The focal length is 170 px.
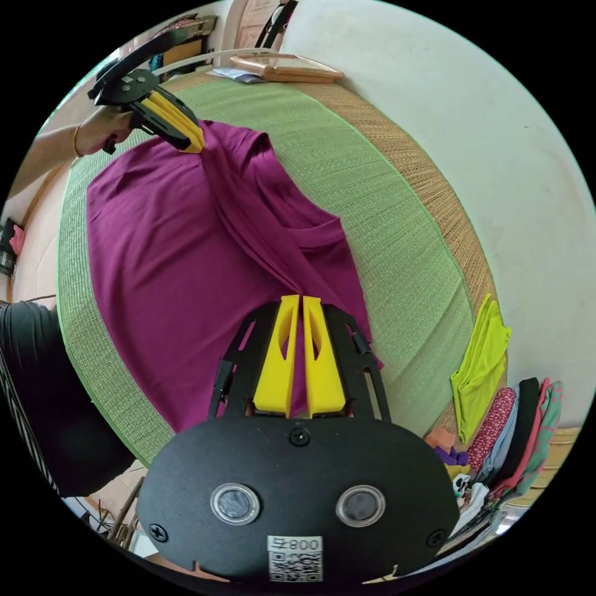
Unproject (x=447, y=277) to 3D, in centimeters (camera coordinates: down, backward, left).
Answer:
(-5.8, -31.0, -35.2)

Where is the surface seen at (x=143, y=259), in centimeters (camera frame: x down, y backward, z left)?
(-6.0, -17.8, 21.1)

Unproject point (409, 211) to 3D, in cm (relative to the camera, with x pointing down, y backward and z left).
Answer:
(-20.2, -30.4, -25.1)

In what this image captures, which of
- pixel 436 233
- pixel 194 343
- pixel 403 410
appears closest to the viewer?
pixel 194 343

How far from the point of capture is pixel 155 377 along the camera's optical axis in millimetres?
170

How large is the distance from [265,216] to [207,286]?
119mm

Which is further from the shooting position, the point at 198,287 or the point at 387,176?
the point at 387,176

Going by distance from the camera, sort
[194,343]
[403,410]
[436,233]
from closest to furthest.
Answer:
1. [194,343]
2. [403,410]
3. [436,233]

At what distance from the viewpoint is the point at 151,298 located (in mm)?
178

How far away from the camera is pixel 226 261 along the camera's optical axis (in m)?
0.207

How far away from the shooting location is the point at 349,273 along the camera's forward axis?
0.791 ft

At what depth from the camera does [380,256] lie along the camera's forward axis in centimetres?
27.0

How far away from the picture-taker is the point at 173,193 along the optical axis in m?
0.197

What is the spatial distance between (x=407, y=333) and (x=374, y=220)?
210mm

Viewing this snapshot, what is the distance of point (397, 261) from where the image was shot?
278mm

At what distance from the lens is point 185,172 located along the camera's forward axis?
0.668 ft

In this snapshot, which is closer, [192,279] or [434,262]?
[192,279]

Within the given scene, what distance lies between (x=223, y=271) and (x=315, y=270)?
0.395ft

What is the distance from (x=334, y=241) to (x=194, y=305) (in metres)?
0.202

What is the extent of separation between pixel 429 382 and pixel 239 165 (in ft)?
1.760

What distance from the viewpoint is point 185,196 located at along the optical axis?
20.2 cm

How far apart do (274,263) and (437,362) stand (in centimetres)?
37.5

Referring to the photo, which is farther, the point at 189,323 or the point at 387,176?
the point at 387,176
